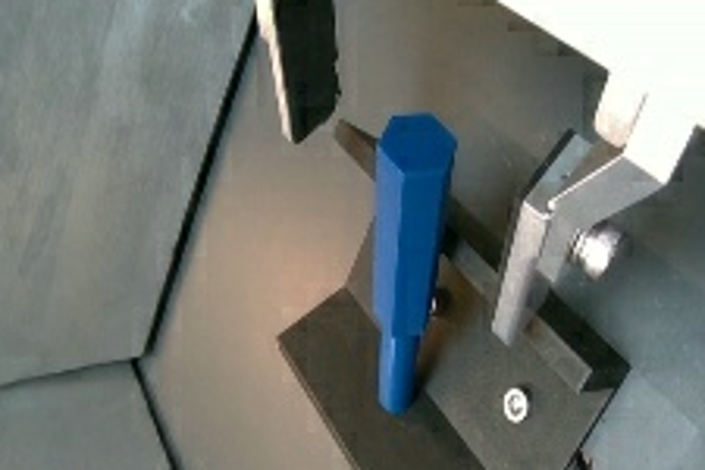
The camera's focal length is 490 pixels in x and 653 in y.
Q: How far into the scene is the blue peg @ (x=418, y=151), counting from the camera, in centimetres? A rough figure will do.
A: 13 centimetres.
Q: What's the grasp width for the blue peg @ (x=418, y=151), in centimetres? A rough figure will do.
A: 2 centimetres.
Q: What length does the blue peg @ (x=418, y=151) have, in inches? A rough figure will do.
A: 4 inches.
